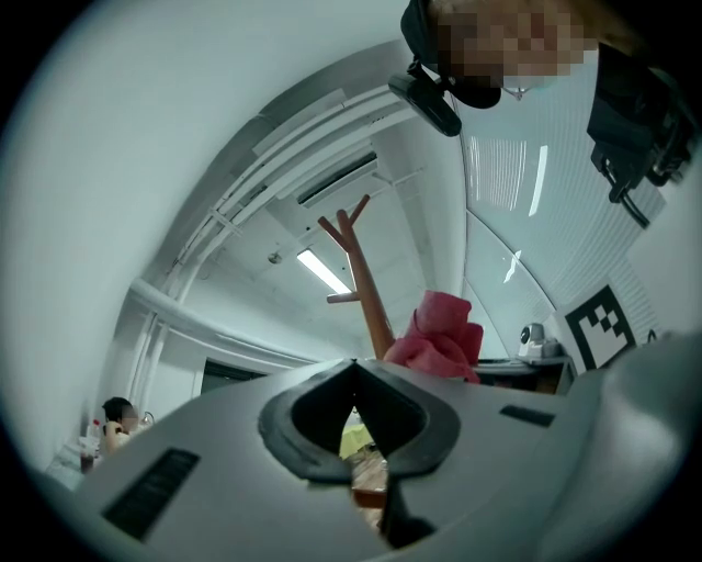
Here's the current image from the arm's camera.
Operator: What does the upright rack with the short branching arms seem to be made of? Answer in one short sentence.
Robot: It seems to be made of wood.
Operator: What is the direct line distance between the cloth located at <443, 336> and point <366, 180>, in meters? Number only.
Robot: 2.25
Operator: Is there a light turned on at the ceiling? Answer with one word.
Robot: Yes
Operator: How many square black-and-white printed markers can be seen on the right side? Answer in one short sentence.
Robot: There is one black-and-white marker.
